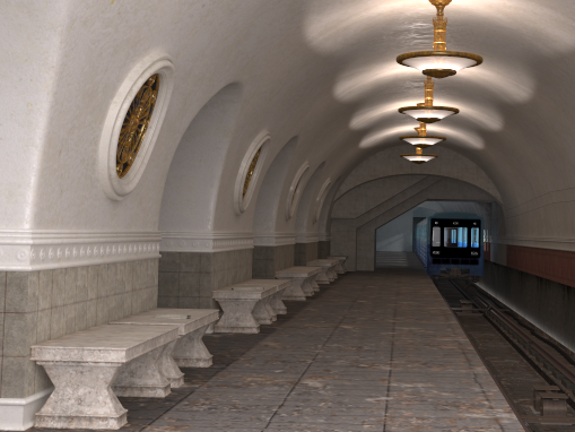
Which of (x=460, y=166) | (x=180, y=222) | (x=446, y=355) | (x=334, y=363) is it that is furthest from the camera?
(x=460, y=166)

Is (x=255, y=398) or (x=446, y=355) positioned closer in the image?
(x=255, y=398)

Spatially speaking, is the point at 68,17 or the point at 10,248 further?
the point at 10,248

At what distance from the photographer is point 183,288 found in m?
12.4

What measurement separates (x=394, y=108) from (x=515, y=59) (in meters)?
7.26

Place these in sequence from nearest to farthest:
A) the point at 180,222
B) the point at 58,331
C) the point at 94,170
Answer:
1. the point at 58,331
2. the point at 94,170
3. the point at 180,222

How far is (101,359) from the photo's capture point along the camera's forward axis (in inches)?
253

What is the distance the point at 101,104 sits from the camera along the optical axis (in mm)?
7247

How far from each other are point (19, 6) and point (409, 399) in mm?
3979

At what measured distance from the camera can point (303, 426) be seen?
6541mm

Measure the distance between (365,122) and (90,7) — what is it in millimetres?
16060

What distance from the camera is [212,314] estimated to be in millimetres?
9285

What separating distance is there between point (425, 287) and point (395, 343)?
11.9 meters

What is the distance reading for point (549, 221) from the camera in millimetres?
21672

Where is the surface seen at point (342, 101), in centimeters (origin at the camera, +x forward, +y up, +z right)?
(1745, 201, 97)

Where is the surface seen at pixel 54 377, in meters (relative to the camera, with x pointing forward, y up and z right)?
(6.51, -1.01, -1.46)

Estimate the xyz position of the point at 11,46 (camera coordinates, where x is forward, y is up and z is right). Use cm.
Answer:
(615, 102, -166)

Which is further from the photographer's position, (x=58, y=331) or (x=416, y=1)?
(x=416, y=1)

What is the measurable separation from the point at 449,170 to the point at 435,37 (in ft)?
63.3

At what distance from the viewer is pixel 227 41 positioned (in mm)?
9381

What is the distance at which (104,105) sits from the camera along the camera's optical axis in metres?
7.32

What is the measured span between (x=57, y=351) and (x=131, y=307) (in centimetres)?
236

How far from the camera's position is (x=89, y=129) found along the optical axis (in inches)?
283
